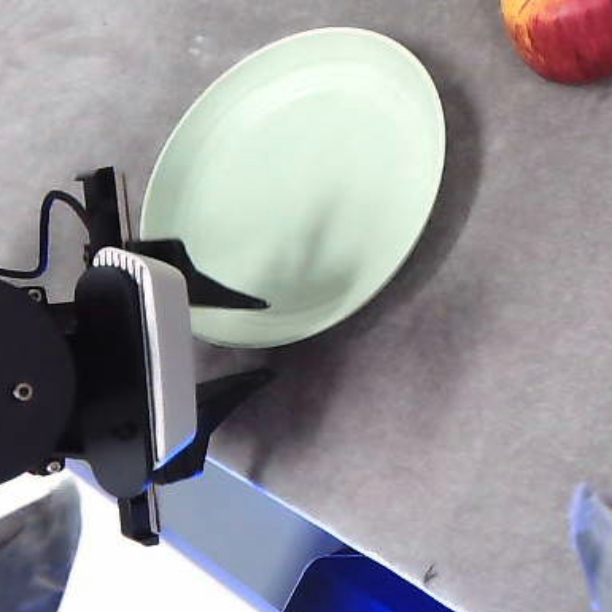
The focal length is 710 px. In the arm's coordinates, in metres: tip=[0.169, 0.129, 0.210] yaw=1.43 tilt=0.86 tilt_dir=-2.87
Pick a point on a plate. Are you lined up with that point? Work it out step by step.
Plate: pixel (302, 162)
Spot straight below the gripper: (532, 601)
Gap right in the image ≈ -0.109 m
Gap up in the image ≈ 0.257 m
Image right, in the arm's axes = (cos(yaw), sin(yaw)) = (cos(1.43), sin(1.43)) = (0.140, 0.990)
Image up, in the arm's axes = (-sin(yaw), cos(yaw)) = (-0.990, 0.140)
Move = gap right × image right + gap up × image up = -0.109 × (0.140, 0.990) + 0.257 × (-0.990, 0.140) = (-0.270, -0.072) m
New position = tip + move = (0.169, 0.129) + (-0.270, -0.072) = (-0.101, 0.057) m
Distance to move = √((-0.270)² + (-0.072)²) = 0.279 m
Lined up (within 0.02 m)? 0.279 ≥ 0.02, so no
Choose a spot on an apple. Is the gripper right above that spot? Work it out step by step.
Apple: pixel (577, 24)
Spot straight below the gripper: (532, 601)
Gap right in the image ≈ 0.056 m
Gap up in the image ≈ 0.235 m
Image right, in the arm's axes = (cos(yaw), sin(yaw)) = (cos(1.43), sin(1.43)) = (0.140, 0.990)
Image up, in the arm's axes = (-sin(yaw), cos(yaw)) = (-0.990, 0.140)
Move = gap right × image right + gap up × image up = 0.056 × (0.140, 0.990) + 0.235 × (-0.990, 0.140) = (-0.225, 0.088) m
New position = tip + move = (0.169, 0.129) + (-0.225, 0.088) = (-0.056, 0.217) m
Distance to move = √((-0.225)² + 0.088²) = 0.242 m
Lined up (within 0.02 m)? 0.242 ≥ 0.02, so no
